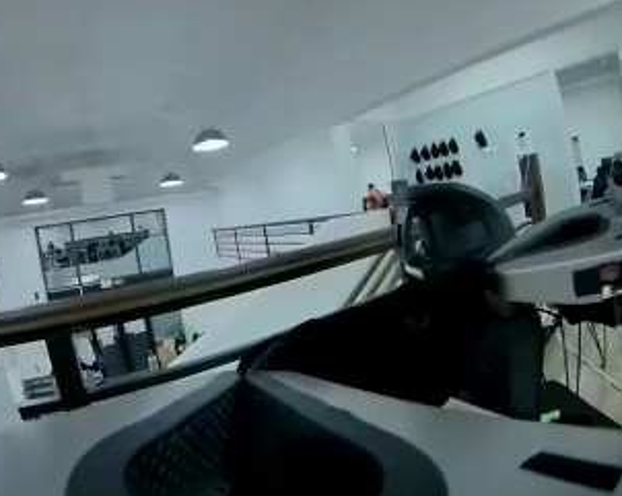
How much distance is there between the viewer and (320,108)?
12.762 feet

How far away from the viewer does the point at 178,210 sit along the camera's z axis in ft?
20.94

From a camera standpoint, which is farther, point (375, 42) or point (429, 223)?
point (375, 42)

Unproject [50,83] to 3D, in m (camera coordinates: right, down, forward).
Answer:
(-2.931, -1.921, 2.496)

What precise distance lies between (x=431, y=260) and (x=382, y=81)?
3.24m

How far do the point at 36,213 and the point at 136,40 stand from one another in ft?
15.07

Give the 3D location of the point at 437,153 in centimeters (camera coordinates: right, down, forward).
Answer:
(200.6, -143.0, 473.5)

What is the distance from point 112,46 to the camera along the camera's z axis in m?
2.46

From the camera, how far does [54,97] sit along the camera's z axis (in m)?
2.77

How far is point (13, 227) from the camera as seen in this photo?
444.3cm

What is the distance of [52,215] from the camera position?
4.94 metres

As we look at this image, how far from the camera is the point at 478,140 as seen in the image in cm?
425.8

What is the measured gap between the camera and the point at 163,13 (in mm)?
2339

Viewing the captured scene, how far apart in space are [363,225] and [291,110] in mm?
2167

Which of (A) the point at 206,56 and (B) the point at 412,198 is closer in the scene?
(B) the point at 412,198

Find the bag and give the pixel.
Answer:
(412, 336)

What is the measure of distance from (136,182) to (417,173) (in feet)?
17.41

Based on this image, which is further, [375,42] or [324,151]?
[324,151]
